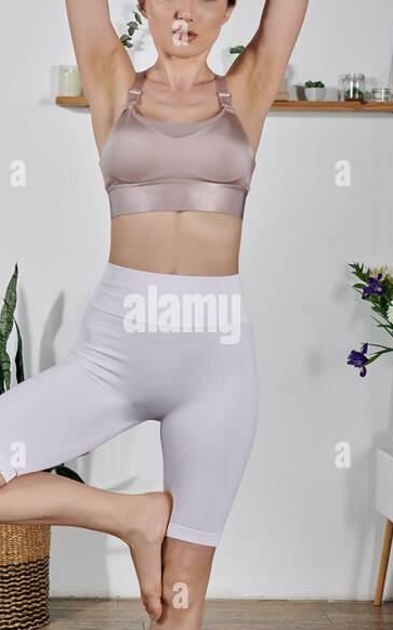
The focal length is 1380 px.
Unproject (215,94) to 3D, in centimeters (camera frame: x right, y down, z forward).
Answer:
(3, -40, 250)

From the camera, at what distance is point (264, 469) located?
4.53 m

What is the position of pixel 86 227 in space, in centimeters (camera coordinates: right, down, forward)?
(-36, -28, 451)

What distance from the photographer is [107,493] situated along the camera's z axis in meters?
2.31

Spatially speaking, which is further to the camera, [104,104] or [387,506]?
[387,506]

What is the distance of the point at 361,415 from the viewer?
455 centimetres

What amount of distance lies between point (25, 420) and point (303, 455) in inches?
92.7

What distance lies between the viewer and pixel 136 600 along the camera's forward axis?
447 cm

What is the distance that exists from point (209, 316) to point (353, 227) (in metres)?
2.25

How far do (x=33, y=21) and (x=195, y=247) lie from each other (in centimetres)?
230

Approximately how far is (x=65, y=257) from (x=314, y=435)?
1004mm

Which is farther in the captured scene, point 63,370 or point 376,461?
point 376,461

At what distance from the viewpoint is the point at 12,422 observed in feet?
7.48

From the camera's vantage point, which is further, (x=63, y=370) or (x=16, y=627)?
(x=16, y=627)

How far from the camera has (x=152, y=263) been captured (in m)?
2.39

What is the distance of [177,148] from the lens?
2.41m

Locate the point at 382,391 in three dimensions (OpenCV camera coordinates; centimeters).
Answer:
(61, 25, 455)

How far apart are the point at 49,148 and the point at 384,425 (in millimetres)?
1422

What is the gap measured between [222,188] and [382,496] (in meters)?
2.16

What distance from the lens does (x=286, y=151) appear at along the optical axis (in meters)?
4.55

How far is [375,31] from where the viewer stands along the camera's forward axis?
4555mm
